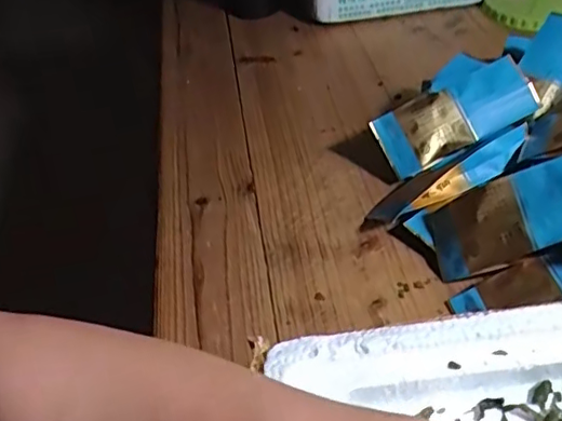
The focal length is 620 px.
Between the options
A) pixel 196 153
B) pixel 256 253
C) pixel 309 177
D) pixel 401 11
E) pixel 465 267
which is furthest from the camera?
pixel 401 11

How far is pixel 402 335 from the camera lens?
34.8 cm

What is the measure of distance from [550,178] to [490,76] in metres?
0.14

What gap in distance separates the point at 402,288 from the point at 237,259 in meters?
0.13

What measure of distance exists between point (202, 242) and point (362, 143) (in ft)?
0.60

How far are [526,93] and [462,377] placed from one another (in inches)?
10.82

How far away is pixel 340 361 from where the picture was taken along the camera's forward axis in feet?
1.13

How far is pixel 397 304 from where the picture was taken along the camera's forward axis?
434 mm

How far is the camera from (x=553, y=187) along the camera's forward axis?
40.1 centimetres

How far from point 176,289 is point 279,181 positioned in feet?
0.47

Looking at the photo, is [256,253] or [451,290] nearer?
[451,290]

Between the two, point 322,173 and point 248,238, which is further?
point 322,173

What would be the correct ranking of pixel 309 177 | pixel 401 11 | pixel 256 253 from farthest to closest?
pixel 401 11 > pixel 309 177 > pixel 256 253

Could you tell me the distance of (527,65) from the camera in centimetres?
53.8

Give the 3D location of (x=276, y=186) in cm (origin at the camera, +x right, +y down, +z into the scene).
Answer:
(-0.4, -2.2, 55.4)

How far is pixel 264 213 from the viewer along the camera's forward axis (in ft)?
1.71

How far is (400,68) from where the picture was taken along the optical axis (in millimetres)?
751

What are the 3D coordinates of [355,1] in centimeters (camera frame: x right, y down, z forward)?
(9.5, -26.9, 79.3)

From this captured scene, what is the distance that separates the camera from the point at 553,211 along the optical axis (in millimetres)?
398

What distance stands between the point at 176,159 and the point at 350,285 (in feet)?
0.88

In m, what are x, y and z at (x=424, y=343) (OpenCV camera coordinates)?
(0.080, 0.075, 0.345)

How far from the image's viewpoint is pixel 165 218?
54.6cm

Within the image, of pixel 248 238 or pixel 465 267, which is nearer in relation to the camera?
pixel 465 267
